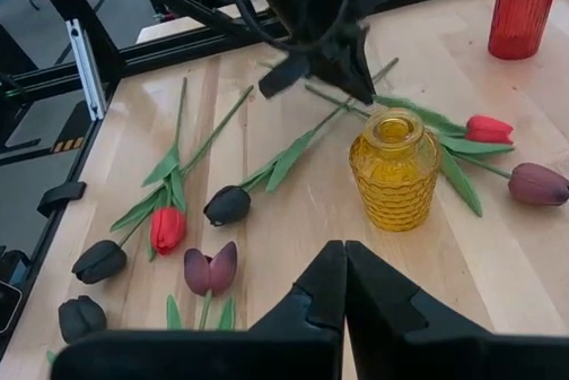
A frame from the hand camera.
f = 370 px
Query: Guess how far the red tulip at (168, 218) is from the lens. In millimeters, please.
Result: 355 mm
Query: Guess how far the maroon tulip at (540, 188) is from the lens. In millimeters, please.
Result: 301 mm
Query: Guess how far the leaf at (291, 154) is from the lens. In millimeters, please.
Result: 400 mm
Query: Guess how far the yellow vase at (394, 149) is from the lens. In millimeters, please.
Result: 262 mm
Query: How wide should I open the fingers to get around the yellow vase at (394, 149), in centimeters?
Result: 6.8 cm
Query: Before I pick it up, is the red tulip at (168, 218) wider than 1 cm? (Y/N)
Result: Y
